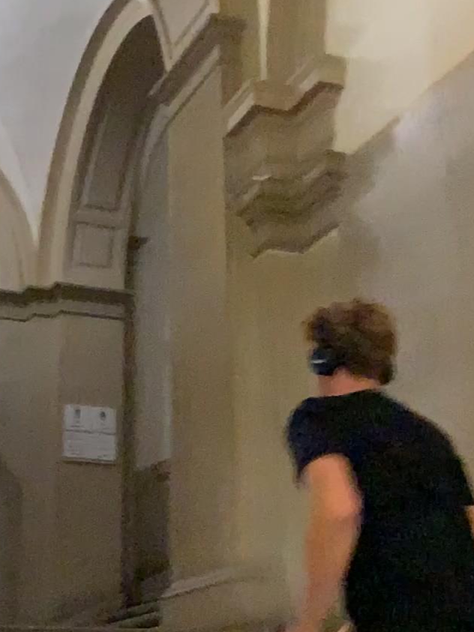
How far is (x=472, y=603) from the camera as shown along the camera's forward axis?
2435 millimetres

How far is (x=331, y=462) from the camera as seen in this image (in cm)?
242

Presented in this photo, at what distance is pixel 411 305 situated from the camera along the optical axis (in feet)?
15.7

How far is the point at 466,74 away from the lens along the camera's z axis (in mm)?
4600

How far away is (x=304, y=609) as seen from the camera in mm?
2331
